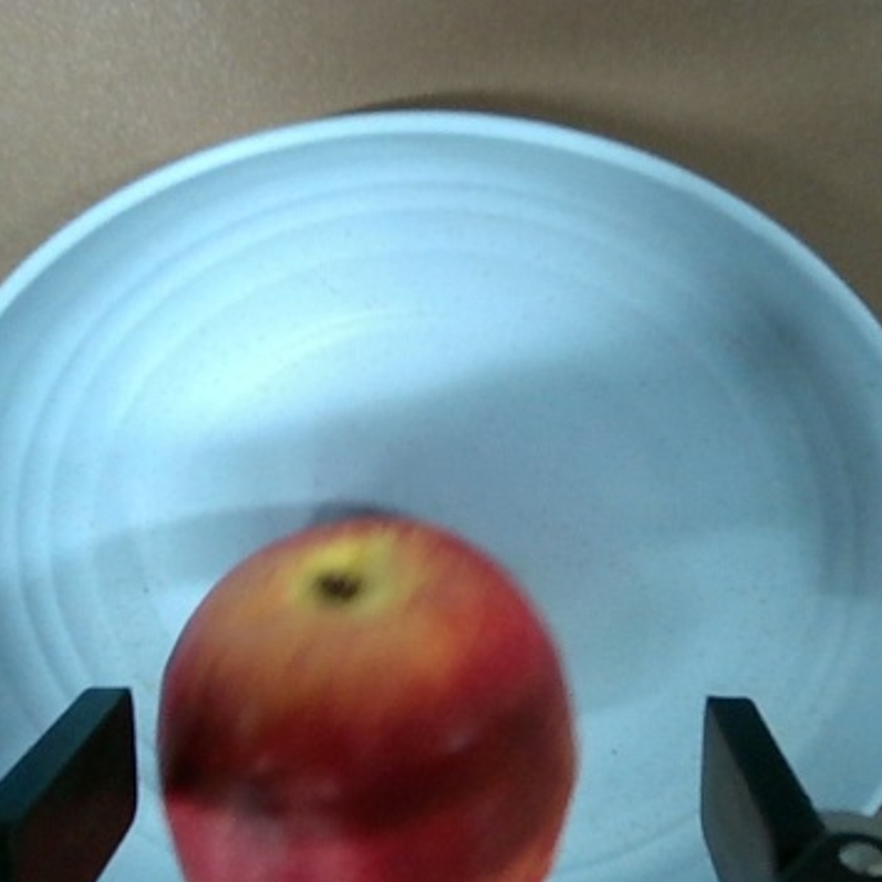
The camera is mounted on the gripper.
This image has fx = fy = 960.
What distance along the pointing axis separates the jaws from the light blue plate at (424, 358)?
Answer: 0.028 m
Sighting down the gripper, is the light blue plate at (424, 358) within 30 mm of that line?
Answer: no
